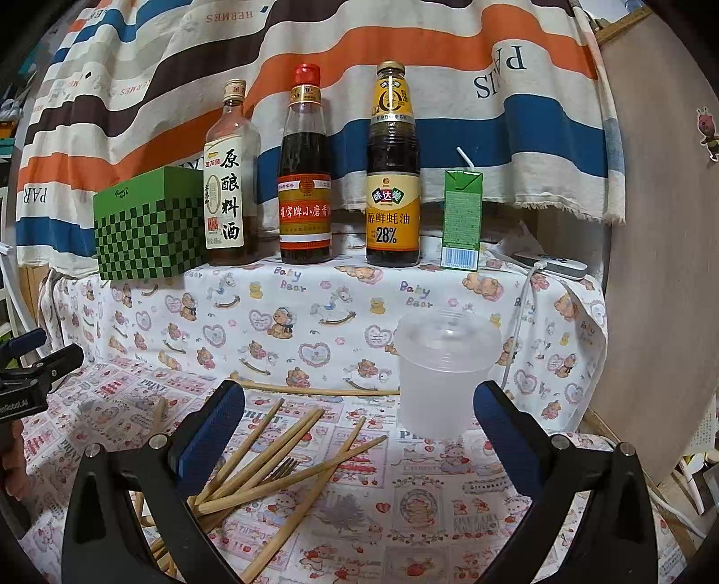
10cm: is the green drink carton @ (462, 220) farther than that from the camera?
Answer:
Yes
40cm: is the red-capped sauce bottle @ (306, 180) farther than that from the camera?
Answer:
No
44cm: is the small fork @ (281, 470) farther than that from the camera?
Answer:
No
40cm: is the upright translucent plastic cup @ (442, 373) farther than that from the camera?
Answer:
No
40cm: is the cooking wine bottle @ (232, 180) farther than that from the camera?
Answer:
No
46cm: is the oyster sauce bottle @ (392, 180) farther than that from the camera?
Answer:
No
